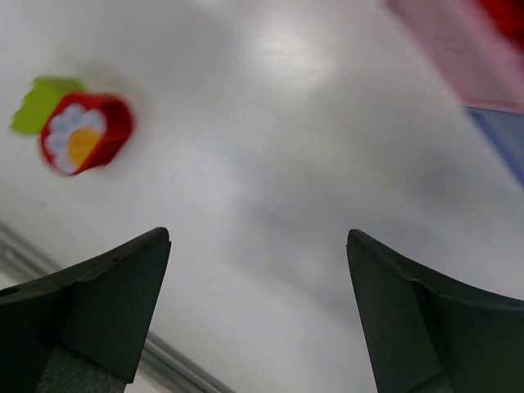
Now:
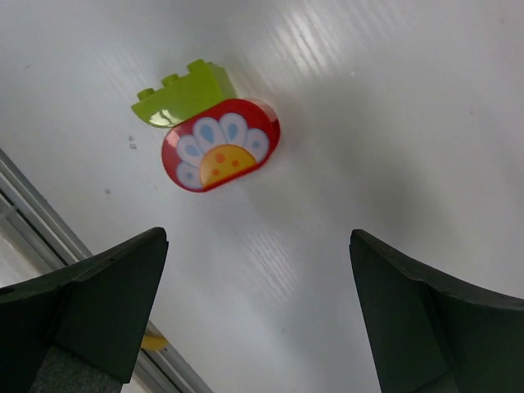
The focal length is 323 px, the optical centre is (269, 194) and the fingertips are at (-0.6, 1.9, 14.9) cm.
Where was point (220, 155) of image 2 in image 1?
[77, 140]
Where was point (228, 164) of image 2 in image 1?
[83, 146]
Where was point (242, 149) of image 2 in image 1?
[88, 130]
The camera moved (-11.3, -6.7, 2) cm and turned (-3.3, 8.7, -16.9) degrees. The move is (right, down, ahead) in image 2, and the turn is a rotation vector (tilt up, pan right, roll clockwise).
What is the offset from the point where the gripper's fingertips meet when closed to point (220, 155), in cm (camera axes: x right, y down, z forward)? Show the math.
In image 1: (77, 140)
Lens distortion: small
With the camera's turn undone = (77, 140) rotated by (3.3, -8.7, 16.9) degrees = (31, 46)
Shift in x = 31 - 220 = -189 px
Pixels from centre = 31 - 269 = -238 px
Depth = (focal length × move right - pixels from centre × move ahead) / shift = (323 × (-11.3) - (-238) × 2) / (-189) = (-3649.9 - (-476)) / (-189) = -3173.9 / (-189) = 16.8 cm
Right of the camera = (x - centre x) × depth / focal length = (220 - 269) × 16.8 / 323 = -2.5 cm
Down from the camera = (y - centre y) × depth / focal length = (155 - 194) × 16.8 / 323 = -2.0 cm
From the fingertips = (right, down, depth) - fingertips = (-2.5, -2.0, 16.8) - (-0.6, 1.9, 14.9) = (-1.9, -3.9, 1.9) cm
Would the fingertips close on that exact spot? no
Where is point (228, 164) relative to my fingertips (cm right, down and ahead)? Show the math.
In image 1: (83, 146)
Lens distortion: small
With the camera's turn undone = (83, 146) rotated by (3.3, -8.7, 16.9) degrees = (37, 55)
Shift in x = 37 - 228 = -191 px
Pixels from centre = 37 - 269 = -232 px
Depth = (focal length × move right - pixels from centre × move ahead) / shift = (323 × (-11.3) - (-232) × 2) / (-191) = (-3649.9 - (-464)) / (-191) = -3185.9 / (-191) = 16.7 cm
Right of the camera = (x - centre x) × depth / focal length = (228 - 269) × 16.7 / 323 = -2.1 cm
Down from the camera = (y - centre y) × depth / focal length = (164 - 194) × 16.7 / 323 = -1.6 cm
From the fingertips = (right, down, depth) - fingertips = (-2.1, -1.6, 16.7) - (-0.6, 1.9, 14.9) = (-1.5, -3.5, 1.8) cm
Would the fingertips close on that exact spot? no
